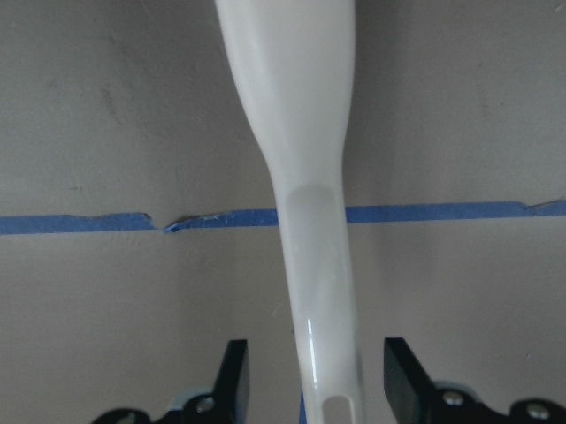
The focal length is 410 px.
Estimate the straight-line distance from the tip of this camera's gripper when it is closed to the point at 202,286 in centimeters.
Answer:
8.7

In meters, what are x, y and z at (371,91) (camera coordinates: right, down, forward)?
(0.038, -0.052, 0.176)

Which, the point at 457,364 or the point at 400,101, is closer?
the point at 400,101

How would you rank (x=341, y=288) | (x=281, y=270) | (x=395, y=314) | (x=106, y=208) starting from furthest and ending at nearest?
1. (x=395, y=314)
2. (x=281, y=270)
3. (x=106, y=208)
4. (x=341, y=288)

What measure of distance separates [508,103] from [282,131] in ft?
0.39

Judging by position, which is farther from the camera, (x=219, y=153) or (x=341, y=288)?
(x=219, y=153)

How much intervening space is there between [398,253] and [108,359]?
0.18m

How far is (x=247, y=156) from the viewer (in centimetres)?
18.8

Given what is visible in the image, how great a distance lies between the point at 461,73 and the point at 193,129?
0.12 metres

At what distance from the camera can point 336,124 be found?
12.7 centimetres

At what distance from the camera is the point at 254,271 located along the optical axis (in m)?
0.22

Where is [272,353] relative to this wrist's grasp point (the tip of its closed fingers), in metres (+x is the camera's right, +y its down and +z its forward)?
(-0.019, 0.029, 0.094)

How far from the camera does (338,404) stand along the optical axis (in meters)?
0.15

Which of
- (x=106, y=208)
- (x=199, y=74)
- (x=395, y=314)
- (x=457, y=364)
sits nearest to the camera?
(x=199, y=74)

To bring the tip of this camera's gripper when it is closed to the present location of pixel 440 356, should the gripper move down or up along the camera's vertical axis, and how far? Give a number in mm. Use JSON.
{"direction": "down", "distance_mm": 36}

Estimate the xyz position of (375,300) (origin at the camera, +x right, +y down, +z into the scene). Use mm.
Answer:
(53, 51, 238)

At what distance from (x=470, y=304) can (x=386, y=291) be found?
5.5cm

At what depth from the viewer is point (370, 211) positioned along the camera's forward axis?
8.16 inches

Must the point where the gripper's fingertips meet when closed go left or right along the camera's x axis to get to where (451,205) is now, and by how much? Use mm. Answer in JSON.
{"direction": "right", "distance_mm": 73}

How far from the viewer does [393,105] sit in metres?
0.18

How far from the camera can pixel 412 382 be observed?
0.12m

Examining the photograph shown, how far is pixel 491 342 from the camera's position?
0.27m

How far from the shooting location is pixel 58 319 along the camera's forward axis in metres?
0.23

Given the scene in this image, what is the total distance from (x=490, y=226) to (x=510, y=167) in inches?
1.35

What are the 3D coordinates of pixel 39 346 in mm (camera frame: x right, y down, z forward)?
(-141, 77, 236)

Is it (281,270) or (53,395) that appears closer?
(281,270)

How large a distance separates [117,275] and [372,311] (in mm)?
145
